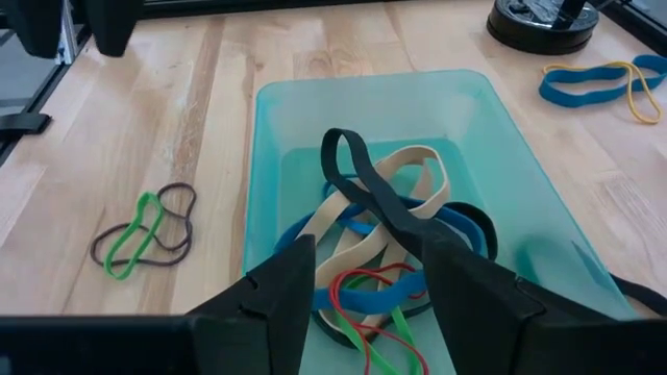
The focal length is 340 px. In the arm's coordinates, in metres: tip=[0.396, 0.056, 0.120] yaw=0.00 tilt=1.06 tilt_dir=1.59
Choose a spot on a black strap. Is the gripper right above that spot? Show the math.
Black strap: pixel (183, 245)
Where the gripper would land: (363, 345)
Gap right in the picture ≈ -0.133 m
Gap up in the picture ≈ 0.078 m
Picture right, in the arm's axes = (cos(yaw), sin(yaw)) = (cos(0.00), sin(0.00)) = (1.000, 0.000)
Picture up, in the arm's axes = (-sin(yaw), cos(yaw)) = (0.000, 1.000)
Move = gap right * picture right + gap up * picture up = -0.133 * (1.000, 0.000) + 0.078 * (0.000, 1.000) = (-0.133, 0.078) m
Target = tip + move = (0.396, 0.056) + (-0.133, 0.078) = (0.263, 0.134) m
Distance to move = sqrt((-0.133)^2 + 0.078^2) = 0.154 m
Lined up (within 0.02 m)? 0.154 >= 0.02, so no
